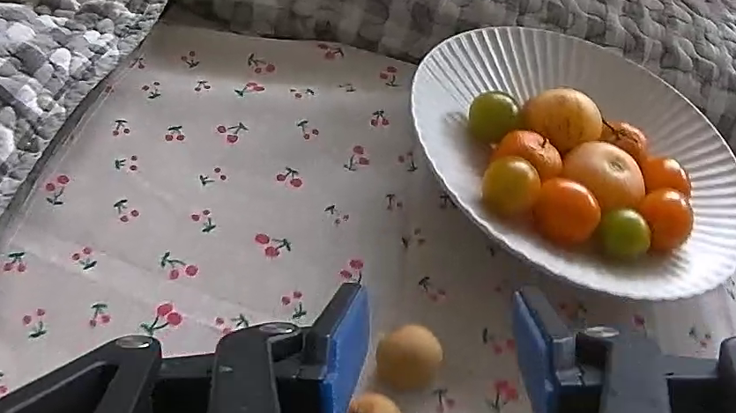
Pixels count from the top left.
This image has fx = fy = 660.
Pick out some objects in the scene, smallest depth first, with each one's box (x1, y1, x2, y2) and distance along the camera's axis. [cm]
- brown round fruit: [375, 324, 443, 392]; 26.0 cm
- green tomato: [598, 209, 651, 259]; 31.4 cm
- orange tomato: [532, 177, 602, 245]; 31.5 cm
- orange tomato: [637, 188, 694, 251]; 32.6 cm
- orange tomato: [491, 129, 562, 180]; 33.6 cm
- brown round fruit: [563, 141, 646, 212]; 33.7 cm
- green tomato: [468, 92, 520, 144]; 35.6 cm
- brown round fruit: [521, 87, 603, 154]; 35.7 cm
- orange tomato: [641, 157, 691, 196]; 35.9 cm
- orange tomato: [601, 120, 649, 163]; 37.6 cm

